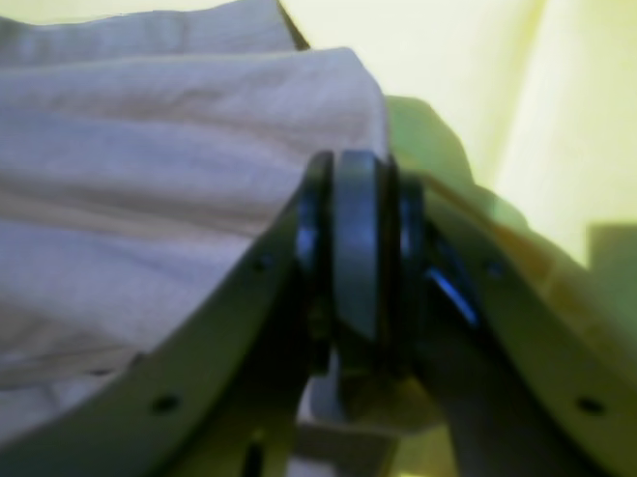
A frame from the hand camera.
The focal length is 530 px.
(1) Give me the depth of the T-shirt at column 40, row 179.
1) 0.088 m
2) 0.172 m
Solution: 2
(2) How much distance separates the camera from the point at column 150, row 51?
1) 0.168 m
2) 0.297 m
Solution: 1
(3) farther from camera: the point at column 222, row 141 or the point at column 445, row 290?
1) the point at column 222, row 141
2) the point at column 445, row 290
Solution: 1
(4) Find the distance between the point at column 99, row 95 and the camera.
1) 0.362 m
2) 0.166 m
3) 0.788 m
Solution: 2
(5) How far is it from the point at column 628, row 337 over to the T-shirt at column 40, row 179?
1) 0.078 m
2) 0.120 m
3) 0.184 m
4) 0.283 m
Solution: 3
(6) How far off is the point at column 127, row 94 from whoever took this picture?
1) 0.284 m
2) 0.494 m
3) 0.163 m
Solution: 3
